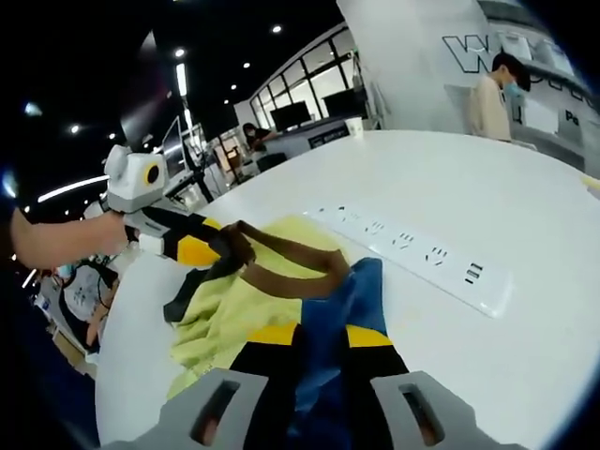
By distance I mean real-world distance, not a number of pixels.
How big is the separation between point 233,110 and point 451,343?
9.441 ft

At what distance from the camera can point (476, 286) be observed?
0.407 ft

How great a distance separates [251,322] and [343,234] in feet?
0.517

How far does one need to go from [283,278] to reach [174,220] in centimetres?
16.4

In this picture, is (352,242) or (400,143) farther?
(400,143)

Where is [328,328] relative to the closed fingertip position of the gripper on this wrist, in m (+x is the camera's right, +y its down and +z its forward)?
(-0.002, 0.000, -0.018)

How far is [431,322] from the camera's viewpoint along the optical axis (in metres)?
0.121

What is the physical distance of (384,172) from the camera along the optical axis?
14.35 inches

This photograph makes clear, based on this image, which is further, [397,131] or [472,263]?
[397,131]

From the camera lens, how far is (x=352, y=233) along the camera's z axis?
0.797ft

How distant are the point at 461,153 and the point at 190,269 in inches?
25.17

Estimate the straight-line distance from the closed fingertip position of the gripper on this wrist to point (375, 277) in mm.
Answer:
50

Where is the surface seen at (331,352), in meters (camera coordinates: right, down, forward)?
(0.011, 0.066, 0.098)

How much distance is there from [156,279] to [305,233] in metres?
0.347

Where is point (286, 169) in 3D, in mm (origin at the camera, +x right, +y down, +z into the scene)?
(-86, -223, 637)

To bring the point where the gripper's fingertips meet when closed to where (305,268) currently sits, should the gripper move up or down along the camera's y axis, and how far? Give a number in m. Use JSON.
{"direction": "up", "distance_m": 0.024}

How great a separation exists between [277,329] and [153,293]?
0.349 m

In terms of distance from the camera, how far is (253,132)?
2.836 metres

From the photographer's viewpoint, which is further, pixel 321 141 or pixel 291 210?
pixel 321 141

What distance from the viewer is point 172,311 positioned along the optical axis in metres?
0.196

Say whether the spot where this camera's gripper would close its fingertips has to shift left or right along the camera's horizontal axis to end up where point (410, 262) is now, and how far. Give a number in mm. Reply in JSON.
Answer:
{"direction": "right", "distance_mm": 83}

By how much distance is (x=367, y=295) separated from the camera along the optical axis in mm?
139

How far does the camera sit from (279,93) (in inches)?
166.65

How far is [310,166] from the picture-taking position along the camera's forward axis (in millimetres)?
565

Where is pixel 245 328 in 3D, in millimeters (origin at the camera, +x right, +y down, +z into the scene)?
(-48, 66, 124)

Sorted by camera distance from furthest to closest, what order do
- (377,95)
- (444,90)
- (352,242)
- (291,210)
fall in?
(377,95) > (444,90) > (291,210) > (352,242)

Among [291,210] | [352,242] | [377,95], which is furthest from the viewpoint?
[377,95]
